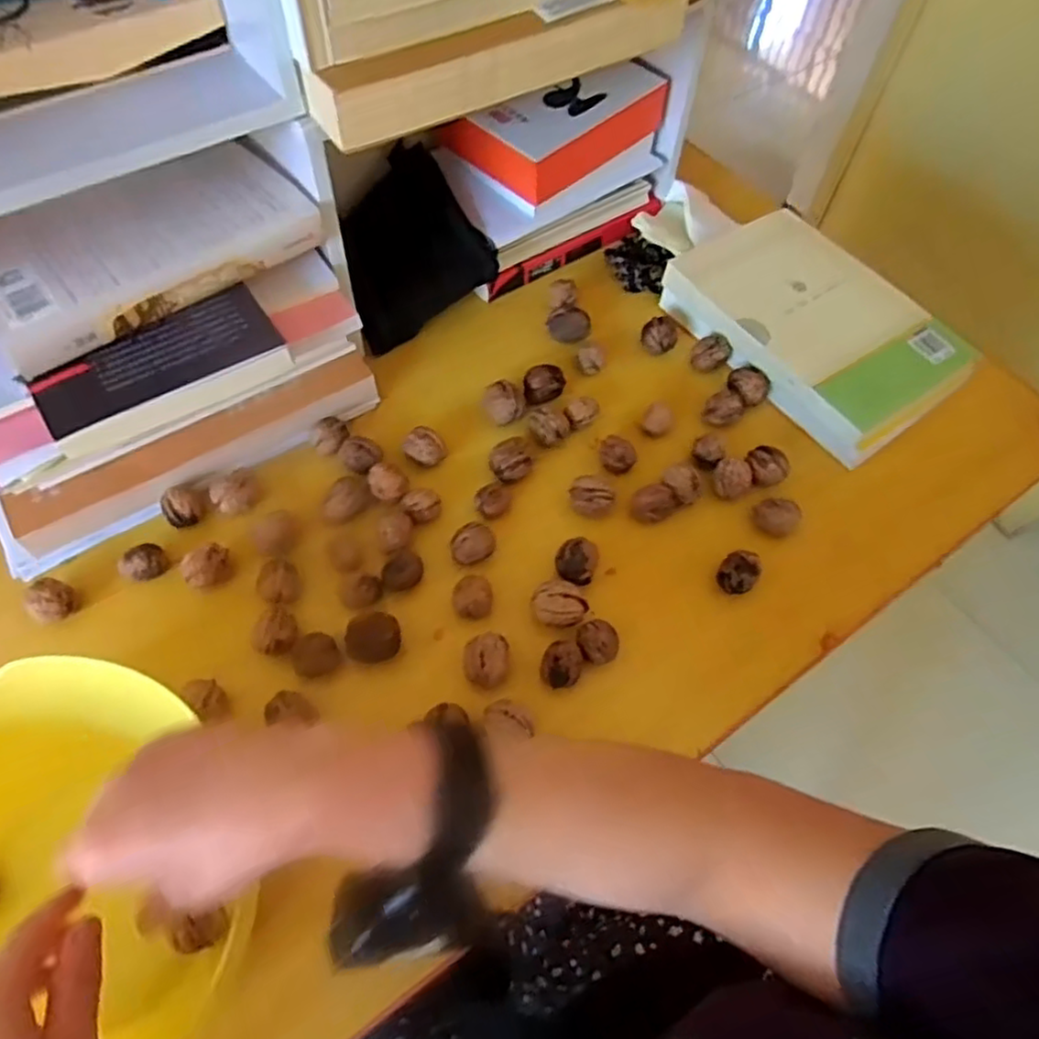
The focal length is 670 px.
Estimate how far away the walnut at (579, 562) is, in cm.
49.1
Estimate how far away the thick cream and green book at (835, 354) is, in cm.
61.5
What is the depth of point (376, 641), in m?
0.450
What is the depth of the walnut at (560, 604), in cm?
47.3
